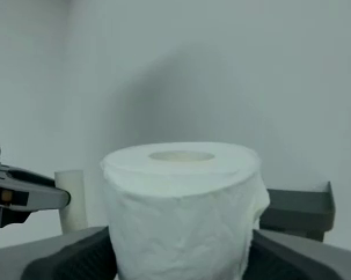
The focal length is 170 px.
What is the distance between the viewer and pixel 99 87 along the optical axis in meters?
0.606

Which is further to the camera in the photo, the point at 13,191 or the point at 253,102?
the point at 253,102

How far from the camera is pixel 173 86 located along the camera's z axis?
0.363 metres

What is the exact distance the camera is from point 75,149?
0.798m

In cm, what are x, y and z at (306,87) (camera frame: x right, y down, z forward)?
(17.8, -7.2, 20.2)

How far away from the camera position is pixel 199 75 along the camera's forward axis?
0.317 meters

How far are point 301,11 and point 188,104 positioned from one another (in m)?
0.249

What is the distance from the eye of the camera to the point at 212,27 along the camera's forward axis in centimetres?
29.2

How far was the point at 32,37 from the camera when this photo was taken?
0.866 m

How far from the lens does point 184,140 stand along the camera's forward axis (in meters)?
0.348

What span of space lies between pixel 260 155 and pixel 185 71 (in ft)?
0.705

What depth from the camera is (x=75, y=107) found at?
0.789m

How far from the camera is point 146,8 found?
418 millimetres

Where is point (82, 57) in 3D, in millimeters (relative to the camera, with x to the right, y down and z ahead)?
(-445, -401, 740)

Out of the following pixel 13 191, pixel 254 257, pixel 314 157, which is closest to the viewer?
pixel 254 257

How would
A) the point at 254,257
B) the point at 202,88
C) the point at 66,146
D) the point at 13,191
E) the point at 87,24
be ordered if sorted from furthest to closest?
the point at 66,146
the point at 87,24
the point at 202,88
the point at 13,191
the point at 254,257

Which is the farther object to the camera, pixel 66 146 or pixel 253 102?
pixel 66 146

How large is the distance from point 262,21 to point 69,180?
14.95 inches

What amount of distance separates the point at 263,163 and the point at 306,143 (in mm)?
68

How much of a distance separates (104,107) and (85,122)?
0.646 ft

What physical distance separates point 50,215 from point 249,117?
1.169 meters

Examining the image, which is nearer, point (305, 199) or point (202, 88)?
point (305, 199)

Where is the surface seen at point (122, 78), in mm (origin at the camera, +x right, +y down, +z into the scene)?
(-160, -183, 499)
